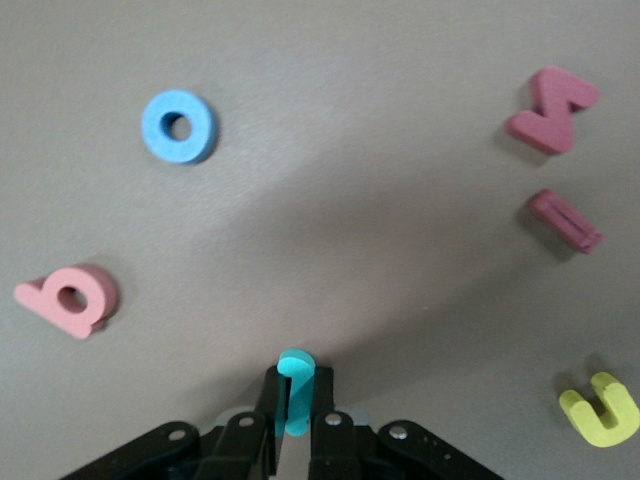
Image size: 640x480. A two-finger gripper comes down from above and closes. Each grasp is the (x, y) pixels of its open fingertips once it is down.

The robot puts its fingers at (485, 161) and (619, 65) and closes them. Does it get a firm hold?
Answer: Yes

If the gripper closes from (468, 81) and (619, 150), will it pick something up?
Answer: Yes

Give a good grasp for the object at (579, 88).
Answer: [[481, 142], [618, 73]]

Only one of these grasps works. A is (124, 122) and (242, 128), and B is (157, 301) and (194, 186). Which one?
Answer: A

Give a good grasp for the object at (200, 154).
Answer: [[162, 189], [203, 65]]

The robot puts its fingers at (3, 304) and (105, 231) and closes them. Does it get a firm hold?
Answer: No

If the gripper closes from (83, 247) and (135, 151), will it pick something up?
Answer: No

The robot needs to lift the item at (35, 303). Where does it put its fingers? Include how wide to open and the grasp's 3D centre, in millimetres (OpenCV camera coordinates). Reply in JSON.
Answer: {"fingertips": [[50, 335], [104, 250]], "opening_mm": 43, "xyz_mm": [-97, 20, 152]}

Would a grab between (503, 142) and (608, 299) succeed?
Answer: No

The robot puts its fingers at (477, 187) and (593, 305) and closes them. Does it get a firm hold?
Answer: No

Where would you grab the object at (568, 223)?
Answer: [[494, 169], [619, 276]]

